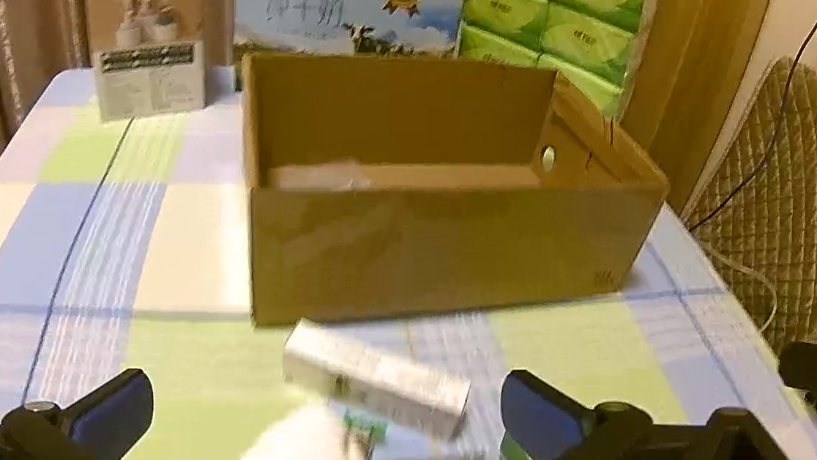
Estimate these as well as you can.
If the robot picked up the white product box at column 145, row 34, which horizontal direction would it need to carry it to reach the white slim box at column 380, row 378?
right

Please state whether the white slim box at column 380, row 378 is down or up from the open cardboard box at column 445, row 252 in the image frame.
down

To get the white product box at column 145, row 34 to the open cardboard box at column 445, row 252, which way does it have to go in the frame: down or up?
down

Which way does the white slim box at column 380, row 378 need to move relative to the camera to reach the white product box at column 145, row 34, farther or closer?
farther

Which way must the open cardboard box at column 445, row 252 move to reach the white product box at column 145, row 34, left or right?
left

Along the camera's depth axis, is the white product box at column 145, row 34 closer or farther than the open cardboard box at column 445, row 252?
farther

